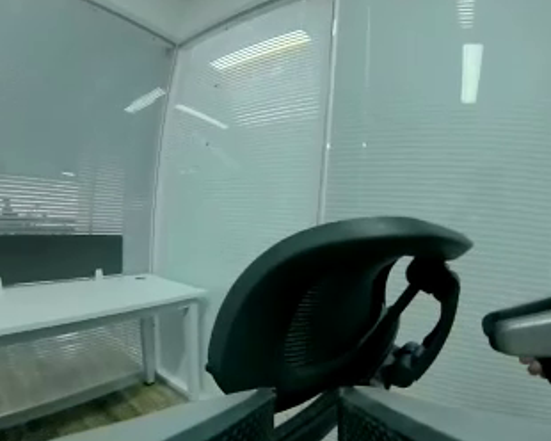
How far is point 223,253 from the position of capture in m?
1.386

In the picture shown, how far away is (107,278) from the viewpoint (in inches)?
57.49

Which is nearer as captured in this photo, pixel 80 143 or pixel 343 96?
pixel 343 96

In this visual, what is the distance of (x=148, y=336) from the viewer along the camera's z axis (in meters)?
1.651

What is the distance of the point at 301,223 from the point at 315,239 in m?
0.991

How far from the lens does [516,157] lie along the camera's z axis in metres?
0.709

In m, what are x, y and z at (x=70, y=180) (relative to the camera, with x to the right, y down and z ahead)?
(-1.127, -0.247, 1.326)

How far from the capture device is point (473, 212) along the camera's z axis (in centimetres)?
78.2

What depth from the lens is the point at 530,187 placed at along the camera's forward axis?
0.676 metres

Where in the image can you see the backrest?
[335, 301]

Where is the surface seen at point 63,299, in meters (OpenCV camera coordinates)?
(-0.933, 0.310, 0.991)

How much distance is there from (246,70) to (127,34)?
883mm

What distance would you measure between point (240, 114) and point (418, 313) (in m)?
1.258

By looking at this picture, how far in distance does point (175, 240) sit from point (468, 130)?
5.224 ft

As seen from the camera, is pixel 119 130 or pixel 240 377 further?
pixel 119 130

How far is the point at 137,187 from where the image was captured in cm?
168.1

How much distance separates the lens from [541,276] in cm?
62.8

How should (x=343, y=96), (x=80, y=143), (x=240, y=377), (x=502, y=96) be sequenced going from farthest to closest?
(x=80, y=143)
(x=343, y=96)
(x=502, y=96)
(x=240, y=377)
